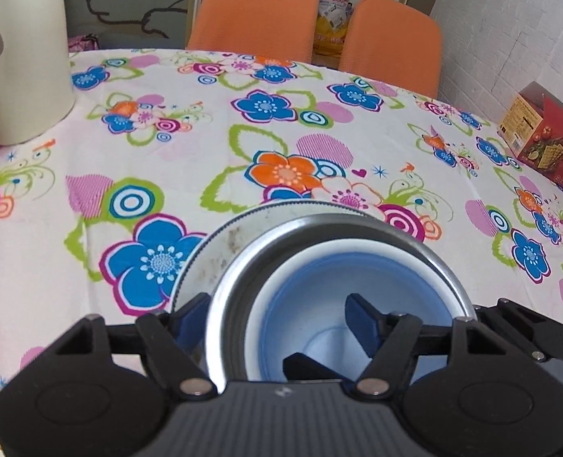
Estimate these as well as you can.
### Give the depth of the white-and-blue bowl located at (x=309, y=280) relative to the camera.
It's 14.5 centimeters away.

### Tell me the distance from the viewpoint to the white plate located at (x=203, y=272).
Its depth is about 16.0 centimeters.

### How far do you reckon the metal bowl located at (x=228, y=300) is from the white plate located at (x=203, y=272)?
Close to 4.8 centimeters.

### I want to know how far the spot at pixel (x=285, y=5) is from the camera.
69.9 centimeters or so.

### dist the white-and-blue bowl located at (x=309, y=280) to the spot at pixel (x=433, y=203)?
It's about 22.8 centimeters.

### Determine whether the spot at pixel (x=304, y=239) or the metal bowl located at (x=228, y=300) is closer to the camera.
Looks like the metal bowl located at (x=228, y=300).

